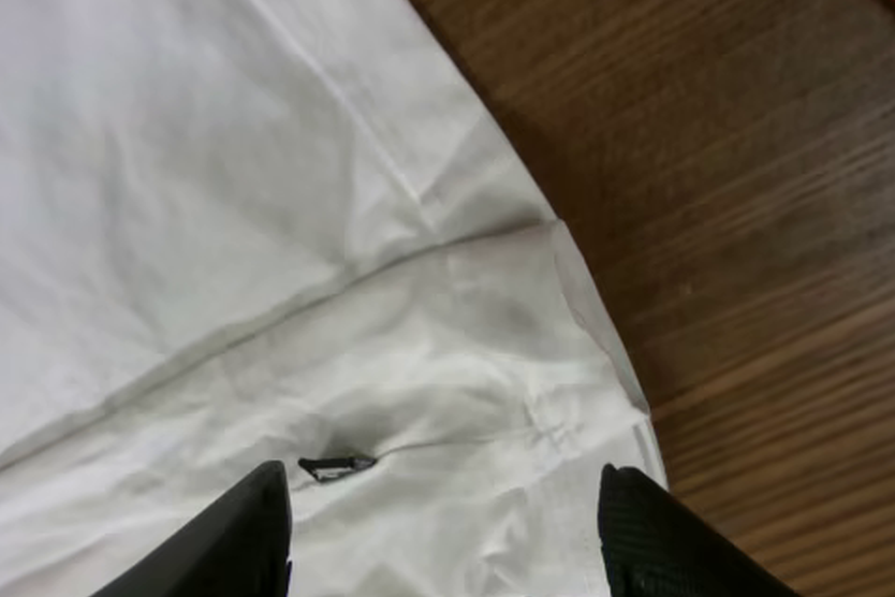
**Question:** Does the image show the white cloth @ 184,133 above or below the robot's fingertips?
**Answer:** above

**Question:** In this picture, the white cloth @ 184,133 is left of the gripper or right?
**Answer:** left

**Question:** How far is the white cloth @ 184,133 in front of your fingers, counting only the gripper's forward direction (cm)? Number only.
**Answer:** 7.4

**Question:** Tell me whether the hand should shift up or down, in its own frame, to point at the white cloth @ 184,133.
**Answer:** up

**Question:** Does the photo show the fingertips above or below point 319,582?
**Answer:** above

